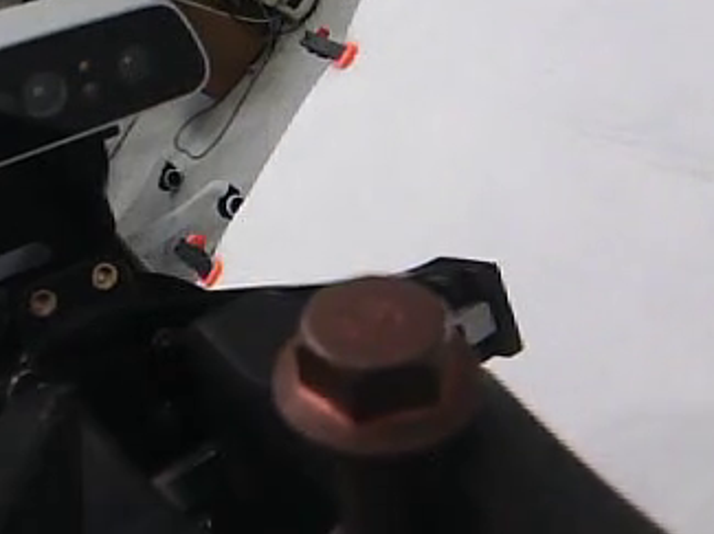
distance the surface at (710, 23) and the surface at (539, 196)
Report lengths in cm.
10.4 centimetres
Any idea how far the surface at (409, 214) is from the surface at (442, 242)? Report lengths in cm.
3.8 centimetres
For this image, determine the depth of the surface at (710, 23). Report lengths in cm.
47.2 centimetres
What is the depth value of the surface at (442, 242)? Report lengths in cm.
54.6 centimetres
